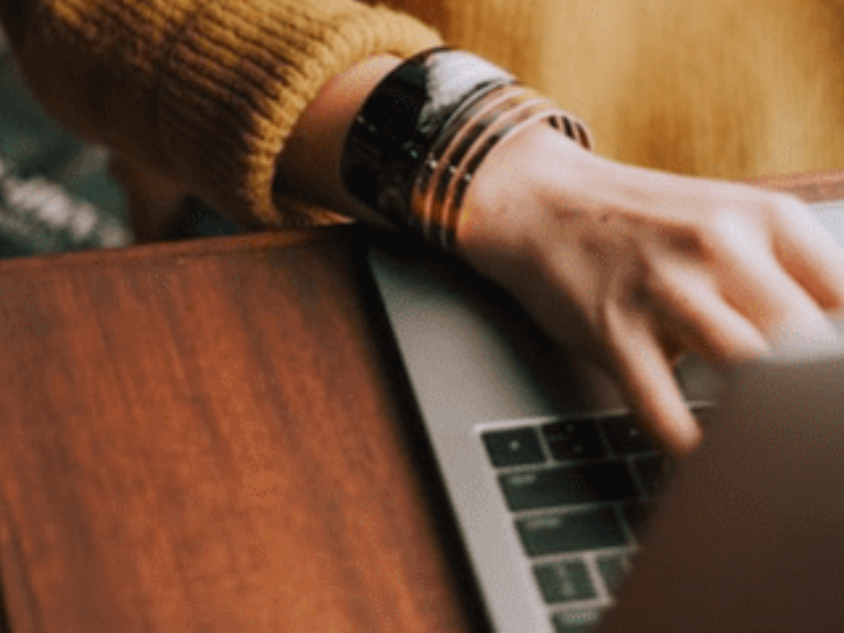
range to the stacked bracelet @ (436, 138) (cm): 65.8
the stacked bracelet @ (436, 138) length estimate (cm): 5.9
